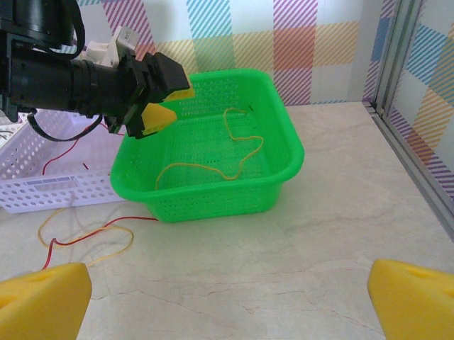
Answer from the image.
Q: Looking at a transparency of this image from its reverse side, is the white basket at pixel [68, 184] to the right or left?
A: Right
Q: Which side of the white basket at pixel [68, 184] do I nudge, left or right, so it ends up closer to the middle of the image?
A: Left
